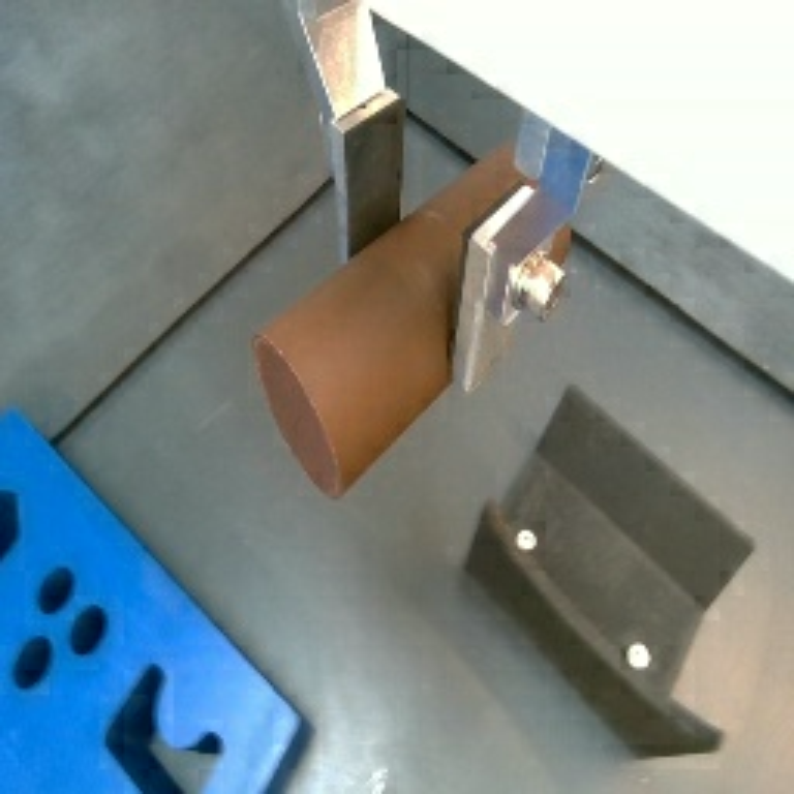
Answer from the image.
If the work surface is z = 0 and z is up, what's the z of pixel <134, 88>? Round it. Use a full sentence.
Pixel <134, 88> is 9 cm above the work surface.
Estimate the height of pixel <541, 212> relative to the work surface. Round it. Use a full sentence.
Pixel <541, 212> is 21 cm above the work surface.
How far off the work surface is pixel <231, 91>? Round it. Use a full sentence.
Pixel <231, 91> is 7 cm above the work surface.
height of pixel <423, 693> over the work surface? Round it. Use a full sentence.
Measured up from the work surface, pixel <423, 693> is at 0 cm.
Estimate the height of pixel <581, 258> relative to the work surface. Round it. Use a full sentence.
Pixel <581, 258> is 0 cm above the work surface.
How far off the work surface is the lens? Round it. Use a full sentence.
The camera is 30 cm above the work surface.
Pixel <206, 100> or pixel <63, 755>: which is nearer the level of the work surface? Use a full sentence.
Of pixel <206, 100> and pixel <63, 755>, pixel <63, 755> is lower.
